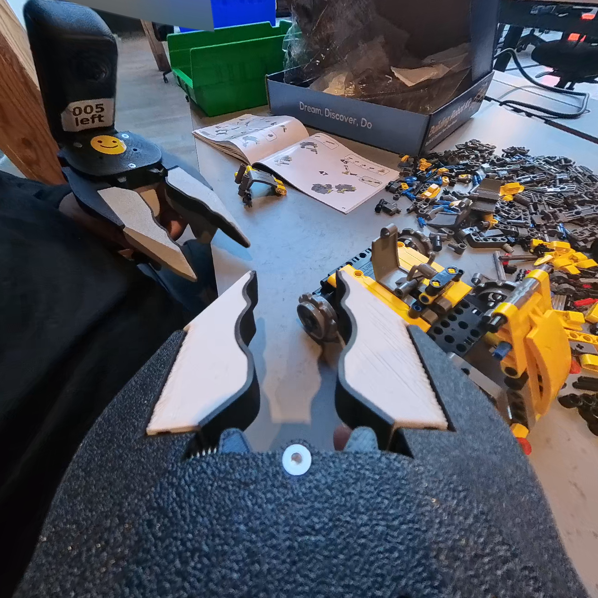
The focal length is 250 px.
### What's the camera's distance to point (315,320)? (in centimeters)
Approx. 18.3 centimeters

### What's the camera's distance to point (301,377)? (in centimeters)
Approx. 18.1 centimeters

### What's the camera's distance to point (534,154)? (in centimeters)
Approx. 36.4 centimeters

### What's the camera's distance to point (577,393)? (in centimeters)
Approx. 16.7 centimeters

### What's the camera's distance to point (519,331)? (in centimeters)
Approx. 11.5 centimeters

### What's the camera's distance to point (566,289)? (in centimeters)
Approx. 20.3 centimeters

